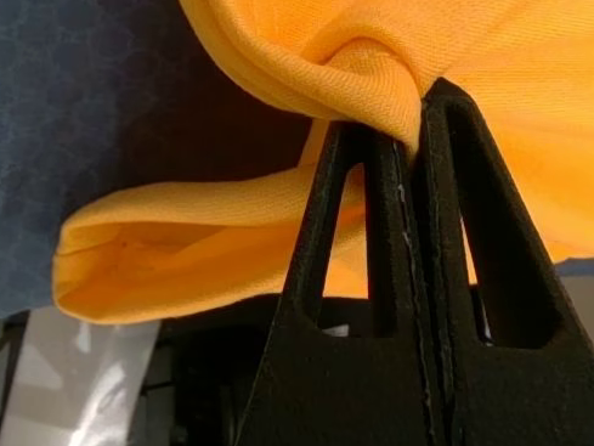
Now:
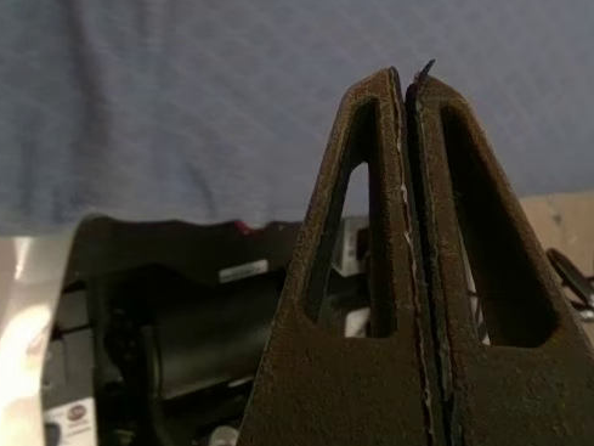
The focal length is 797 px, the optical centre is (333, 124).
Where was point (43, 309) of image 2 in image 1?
[136, 362]
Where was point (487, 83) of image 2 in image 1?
out of view
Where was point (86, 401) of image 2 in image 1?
out of view
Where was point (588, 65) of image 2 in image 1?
out of view
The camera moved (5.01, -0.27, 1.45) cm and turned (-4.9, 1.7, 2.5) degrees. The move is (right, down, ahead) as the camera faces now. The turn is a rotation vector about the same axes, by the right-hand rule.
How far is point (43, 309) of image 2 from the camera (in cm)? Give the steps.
Same point in image 1: (136, 362)
Lens distortion: small
Without the rotation = (136, 362) rotated by (4.9, -1.7, -2.5) degrees = (124, 300)
Shift in x = 124 − 43 = 81 px
Pixels from centre = 124 − 333 = -209 px
Depth = (focal length × move right − pixels from centre × move ahead) / shift = (797 × 5.01 − (-209) × 1.45) / 81 = (3992.97 − (-303.05)) / 81 = 4296.02 / 81 = 53.0 cm
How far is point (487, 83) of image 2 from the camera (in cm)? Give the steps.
Same point in image 1: out of view, so can't triangulate
Depth ≈ 25.0 cm
